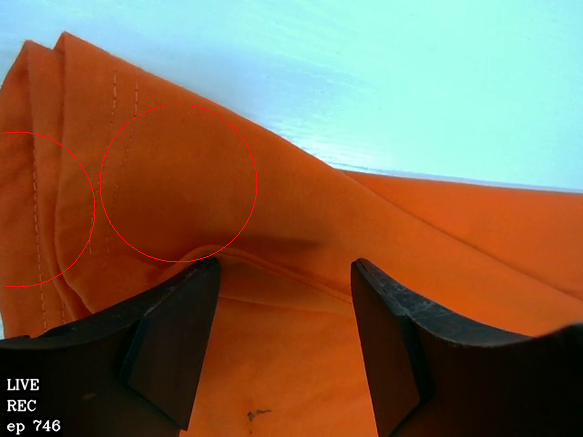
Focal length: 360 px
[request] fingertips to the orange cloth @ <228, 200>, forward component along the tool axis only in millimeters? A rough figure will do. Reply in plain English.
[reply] The approach depth from the fingertips to the orange cloth @ <228, 200> is about 13 mm.
